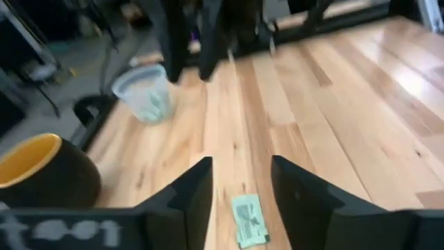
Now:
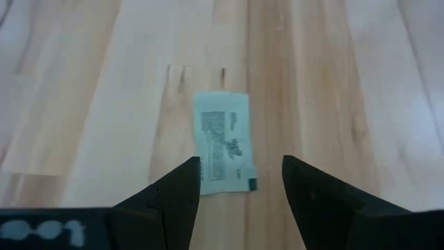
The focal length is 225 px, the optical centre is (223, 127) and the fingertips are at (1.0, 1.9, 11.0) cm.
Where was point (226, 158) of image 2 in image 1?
[251, 226]
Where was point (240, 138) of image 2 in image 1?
[257, 216]
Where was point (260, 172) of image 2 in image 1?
[270, 231]
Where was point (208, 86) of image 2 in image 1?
[237, 193]
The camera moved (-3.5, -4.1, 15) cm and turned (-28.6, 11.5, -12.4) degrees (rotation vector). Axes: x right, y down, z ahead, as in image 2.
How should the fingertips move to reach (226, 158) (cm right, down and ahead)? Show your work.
Same point in image 1: (251, 226)
Lens distortion: small
Without the rotation = (251, 226) rotated by (28.6, -11.5, 12.4) degrees = (196, 107)
Shift in y = 107 − 158 = -51 px
Pixels from centre = 107 − 127 = -20 px
Depth = (focal length × move down − pixels from centre × move ahead) / shift = (225 × (-4.1) − (-20) × 15) / (-51) = (-922.5 − (-300)) / (-51) = -622.5 / (-51) = 12.2 cm
Right of the camera = (x − centre x) × depth / focal length = (226 − 223) × 12.2 / 225 = 0.2 cm
Down from the camera = (y − centre y) × depth / focal length = (158 − 127) × 12.2 / 225 = 1.7 cm
From the fingertips = (right, down, depth) − fingertips = (0.2, 1.7, 12.2) − (1.0, 1.9, 11.0) = (-0.8, -0.2, 1.2) cm
Between the fingers? maybe
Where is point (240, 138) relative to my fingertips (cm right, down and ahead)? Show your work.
Same point in image 1: (257, 216)
Lens distortion: small
Without the rotation = (257, 216) rotated by (28.6, -11.5, 12.4) degrees = (204, 100)
Shift in y = 100 − 138 = -38 px
Pixels from centre = 100 − 127 = -27 px
Depth = (focal length × move down − pixels from centre × move ahead) / shift = (225 × (-4.1) − (-27) × 15) / (-38) = (-922.5 − (-405)) / (-38) = -517.5 / (-38) = 13.6 cm
Right of the camera = (x − centre x) × depth / focal length = (240 − 223) × 13.6 / 225 = 1.0 cm
Down from the camera = (y − centre y) × depth / focal length = (138 − 127) × 13.6 / 225 = 0.7 cm
From the fingertips = (right, down, depth) − fingertips = (1.0, 0.7, 13.6) − (1.0, 1.9, 11.0) = (0.0, -1.2, 2.6) cm
Between the fingers? no
